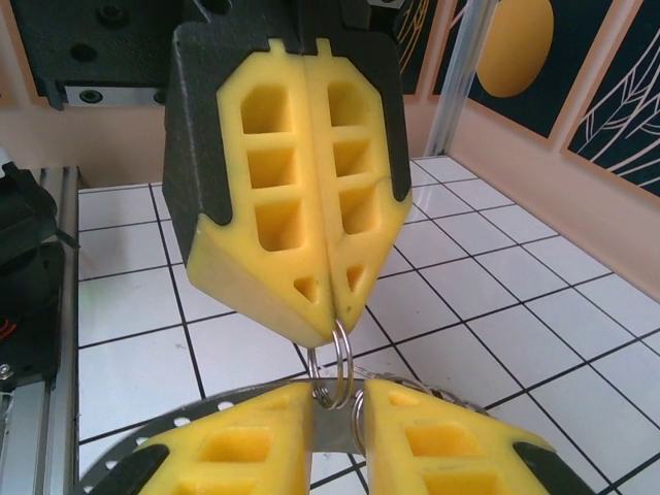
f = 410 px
Question: Could you estimate how far pixel x=462, y=162 is from the camera in m? Number only.
Answer: 0.902

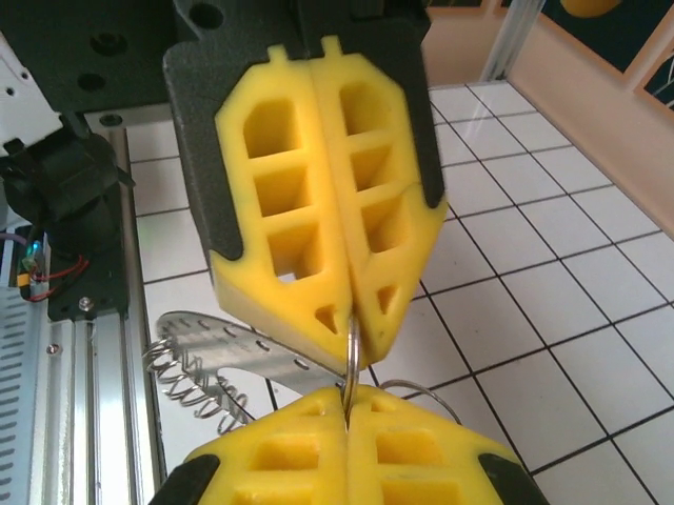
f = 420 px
Question: Could you estimate how far pixel x=385, y=129 is from the camera in m? Number only.
Answer: 0.085

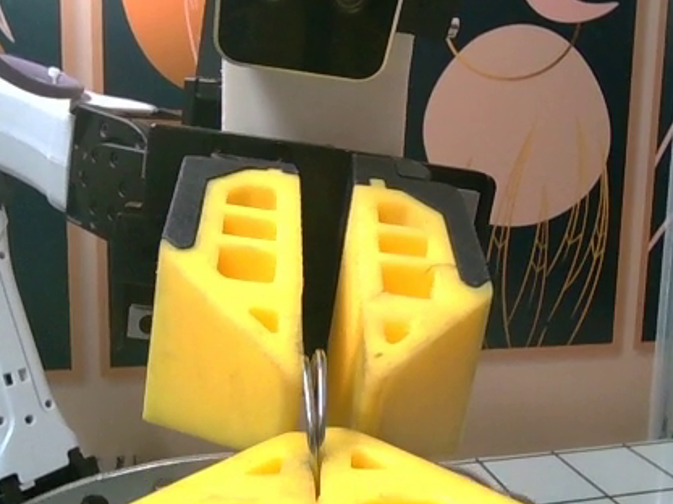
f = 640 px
Question: Could you estimate how far pixel x=371, y=97 is from the camera in m? Number only.
Answer: 0.174

